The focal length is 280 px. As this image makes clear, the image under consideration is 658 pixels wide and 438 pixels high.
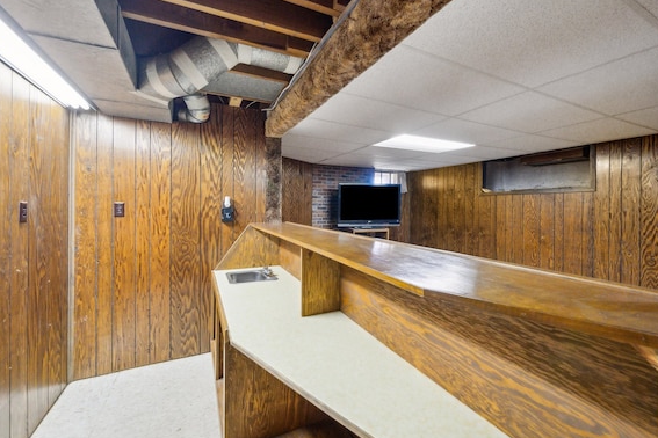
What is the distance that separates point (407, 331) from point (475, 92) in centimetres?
146

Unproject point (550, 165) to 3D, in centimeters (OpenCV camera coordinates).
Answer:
(277, -69, 361)

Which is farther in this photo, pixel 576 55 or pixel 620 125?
pixel 620 125

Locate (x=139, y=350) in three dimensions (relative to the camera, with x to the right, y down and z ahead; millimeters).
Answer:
(-1626, 1122, 2411)

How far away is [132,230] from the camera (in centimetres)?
236

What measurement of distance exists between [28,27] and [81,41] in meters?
0.17

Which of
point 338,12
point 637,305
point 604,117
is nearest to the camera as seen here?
point 637,305

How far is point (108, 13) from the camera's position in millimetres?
1108

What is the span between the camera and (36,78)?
62.1 inches

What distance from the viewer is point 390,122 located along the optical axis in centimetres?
233

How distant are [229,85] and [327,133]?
1017 mm

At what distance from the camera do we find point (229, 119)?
260cm

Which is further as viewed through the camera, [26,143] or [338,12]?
[26,143]

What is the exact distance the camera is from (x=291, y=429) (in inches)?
54.7

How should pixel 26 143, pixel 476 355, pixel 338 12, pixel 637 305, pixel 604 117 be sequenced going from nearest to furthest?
pixel 637 305 < pixel 476 355 < pixel 338 12 < pixel 26 143 < pixel 604 117

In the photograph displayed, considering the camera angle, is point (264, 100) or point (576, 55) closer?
point (576, 55)

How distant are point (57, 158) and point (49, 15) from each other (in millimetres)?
1327

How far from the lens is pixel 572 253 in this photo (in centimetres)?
330

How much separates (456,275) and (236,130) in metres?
2.44

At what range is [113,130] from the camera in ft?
7.37

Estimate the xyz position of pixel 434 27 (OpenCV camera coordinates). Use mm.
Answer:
(415, -762, 1104)

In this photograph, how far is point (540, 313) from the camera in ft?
1.69

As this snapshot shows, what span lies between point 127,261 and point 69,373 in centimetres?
94
